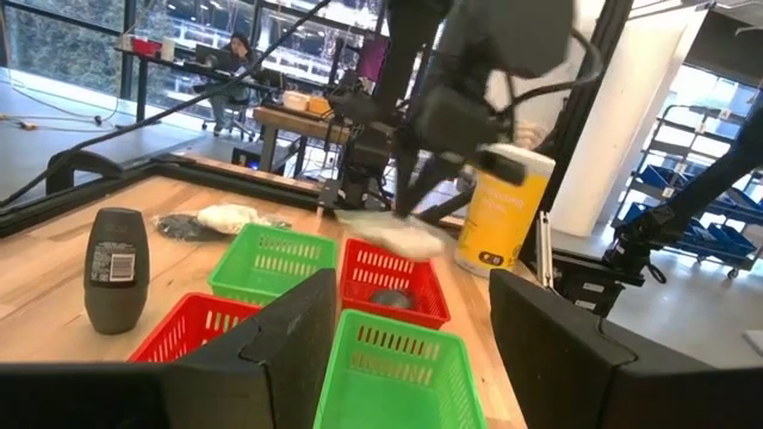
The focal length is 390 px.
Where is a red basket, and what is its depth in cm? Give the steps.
Pixel: (205, 315)
Endpoints: (130, 357), (228, 300)
Apparent span = sqrt((228 - 130)**2 + (357 - 300)**2) = 113 px
True span ~ 8.3 cm
Depth = focal length * true span / apparent span = 390 * 8.3 / 113 = 28.6 cm
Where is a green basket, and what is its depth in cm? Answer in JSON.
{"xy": [398, 385], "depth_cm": 35.4}
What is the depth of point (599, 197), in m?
4.232
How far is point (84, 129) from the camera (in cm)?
352.8
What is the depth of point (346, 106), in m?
0.334
